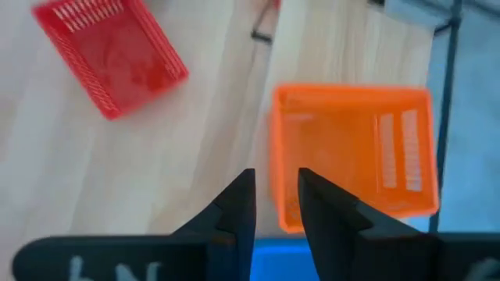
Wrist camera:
1. What distance along the pointing axis separates the jaws from the red basket at (105,33) in m?
0.285
2. Sideways adjustment for the orange basket at (351,132) in m?
0.106 right
3. Vertically, in the gripper's view, how far is the red basket at (105,33) from the jaws' center line in m?
0.073 up
4. Which way is the red basket at (105,33) from the fingertips, left or right, and how far in m?
0.215 left
